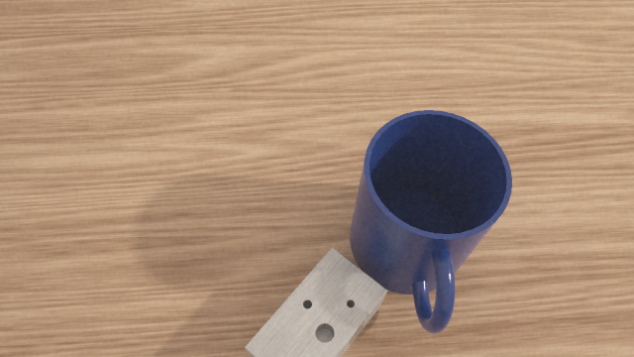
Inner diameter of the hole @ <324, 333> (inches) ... 0.4
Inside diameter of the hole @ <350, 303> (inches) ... 0.2
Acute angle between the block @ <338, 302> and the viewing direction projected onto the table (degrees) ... 37
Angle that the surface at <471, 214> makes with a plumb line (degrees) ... 0
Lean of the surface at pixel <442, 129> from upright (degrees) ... 0
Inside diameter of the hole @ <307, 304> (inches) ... 0.2
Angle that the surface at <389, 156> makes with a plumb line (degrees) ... 0
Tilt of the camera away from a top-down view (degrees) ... 29
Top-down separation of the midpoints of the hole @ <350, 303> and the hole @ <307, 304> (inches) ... 1.0
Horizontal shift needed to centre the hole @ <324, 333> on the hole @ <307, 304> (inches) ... 0.8
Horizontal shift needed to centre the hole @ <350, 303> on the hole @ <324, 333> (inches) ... 0.9
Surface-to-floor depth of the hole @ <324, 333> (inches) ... 0.5
